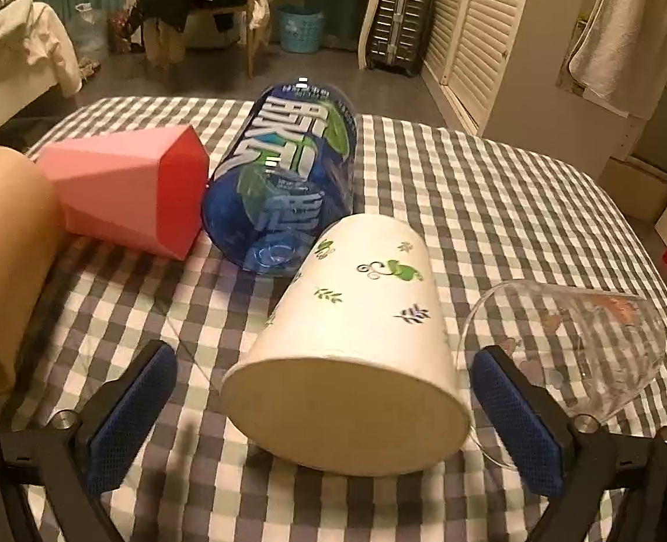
<question>i need the depth for pixel 182,421
Tell me briefly.</question>
<answer>Maybe 12.4 cm.</answer>
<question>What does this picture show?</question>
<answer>Several cup-like objects, including a paper cup with a leaf pattern, lie on a checked cloth between a gripper's open jaws and a room in the background.</answer>
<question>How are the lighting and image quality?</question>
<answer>The indoor light is warm and a bit dim, and the image is slightly soft and grainy.</answer>
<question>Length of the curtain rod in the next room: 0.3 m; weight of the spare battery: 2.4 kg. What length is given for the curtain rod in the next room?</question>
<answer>0.3 m</answer>
<question>Say how far the checked tablecloth @ 472,177 is from the blue bottle @ 285,183. Tell me briefly.</question>
<answer>About 20.1 cm apart.</answer>
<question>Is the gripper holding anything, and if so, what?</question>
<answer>Nothing is clearly held</answer>
